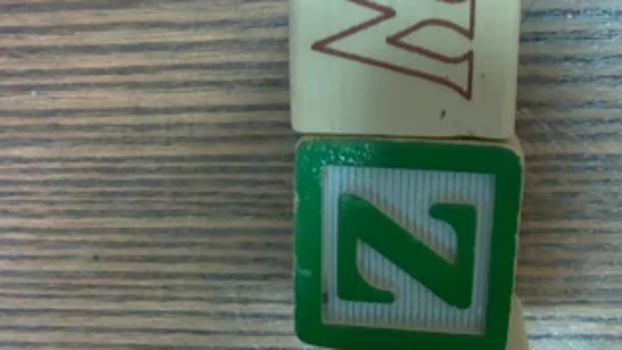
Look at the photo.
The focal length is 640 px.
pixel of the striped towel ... No striped towel in this image.
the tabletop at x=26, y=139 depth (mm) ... 130
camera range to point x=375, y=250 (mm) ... 86
